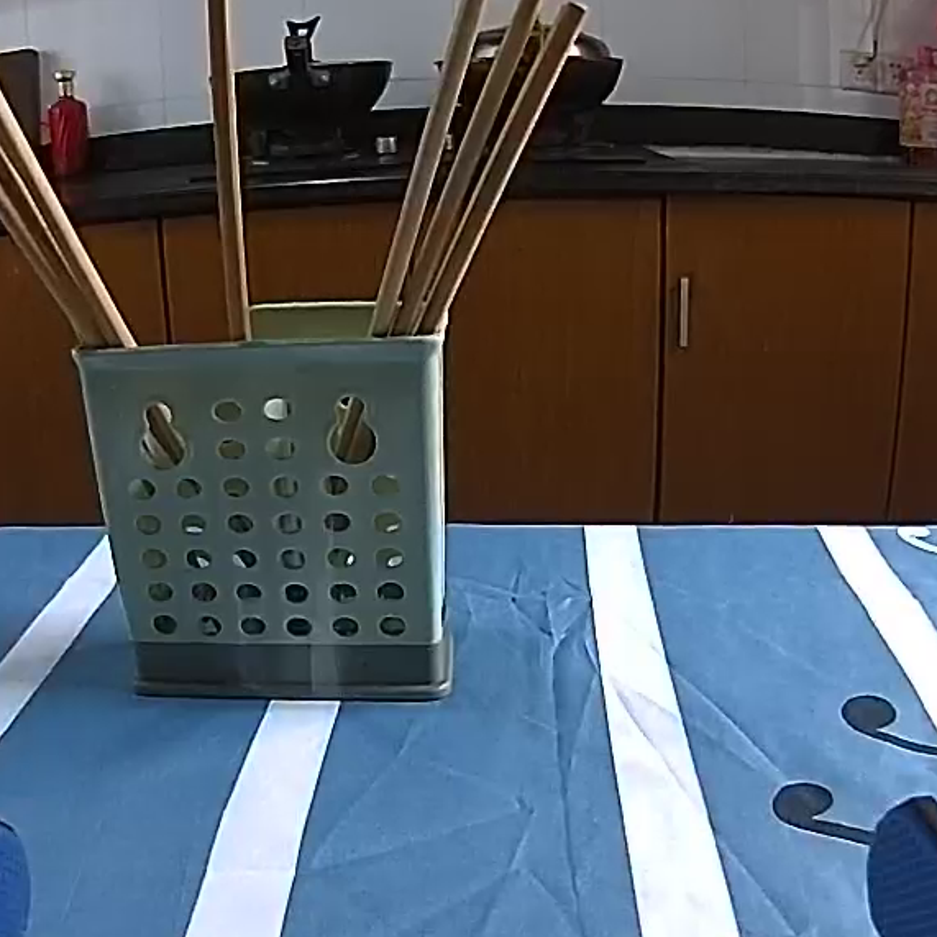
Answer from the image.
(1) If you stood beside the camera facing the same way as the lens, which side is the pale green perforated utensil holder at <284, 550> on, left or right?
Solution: left
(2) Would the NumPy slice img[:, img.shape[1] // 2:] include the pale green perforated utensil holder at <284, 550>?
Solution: no
